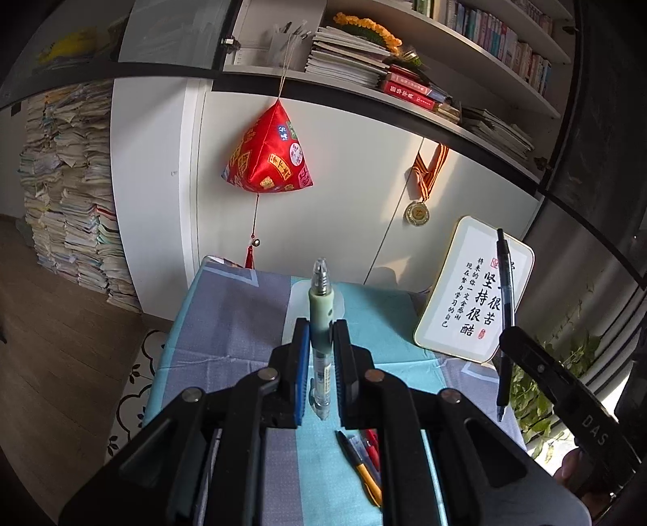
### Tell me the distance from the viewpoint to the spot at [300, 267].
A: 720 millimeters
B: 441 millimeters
A

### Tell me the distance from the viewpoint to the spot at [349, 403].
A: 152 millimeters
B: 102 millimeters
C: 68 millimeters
C

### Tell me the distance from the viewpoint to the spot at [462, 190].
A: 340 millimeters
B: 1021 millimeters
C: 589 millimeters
C

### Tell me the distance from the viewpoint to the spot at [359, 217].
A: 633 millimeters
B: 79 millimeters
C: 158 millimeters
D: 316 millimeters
A

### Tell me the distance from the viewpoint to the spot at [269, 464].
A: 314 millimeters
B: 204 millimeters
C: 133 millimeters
B

